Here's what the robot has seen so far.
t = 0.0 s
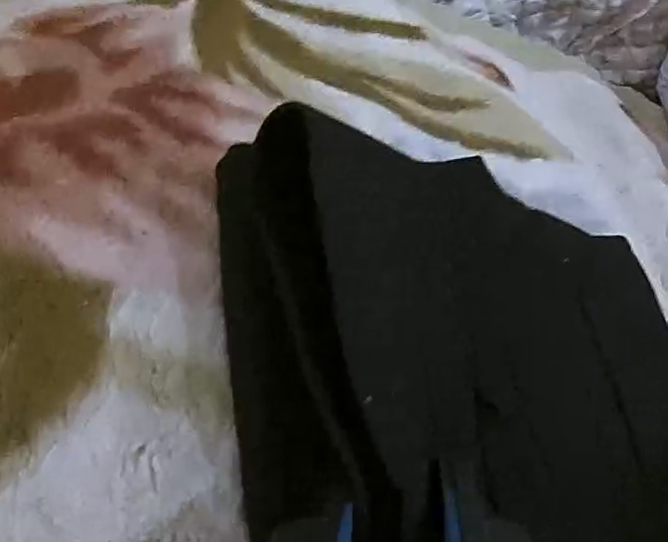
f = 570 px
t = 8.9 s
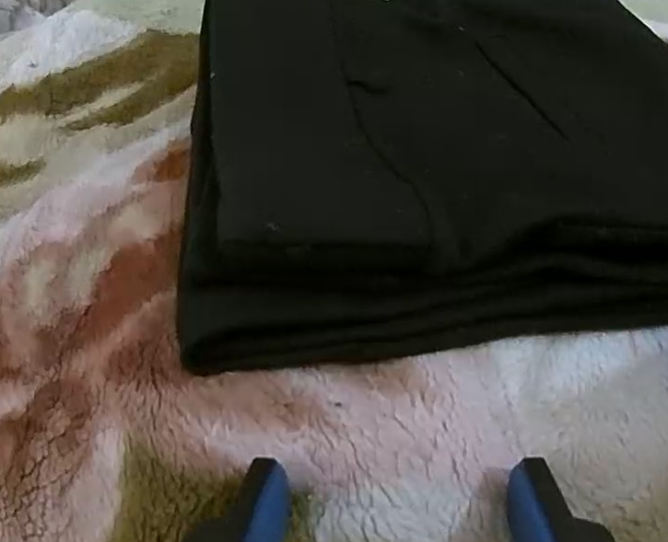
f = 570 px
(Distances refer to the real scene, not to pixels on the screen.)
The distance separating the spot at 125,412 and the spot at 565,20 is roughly 9.1 inches.
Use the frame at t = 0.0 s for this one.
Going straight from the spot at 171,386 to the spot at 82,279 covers 1.5 inches.
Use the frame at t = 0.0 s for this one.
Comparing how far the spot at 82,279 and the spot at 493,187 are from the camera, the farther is the spot at 493,187.
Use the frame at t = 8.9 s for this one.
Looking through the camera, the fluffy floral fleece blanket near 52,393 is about 5.8 inches away.
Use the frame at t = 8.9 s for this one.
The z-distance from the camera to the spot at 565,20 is 8.7 inches.
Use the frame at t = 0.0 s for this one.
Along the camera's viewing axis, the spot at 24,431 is 4.3 inches out.
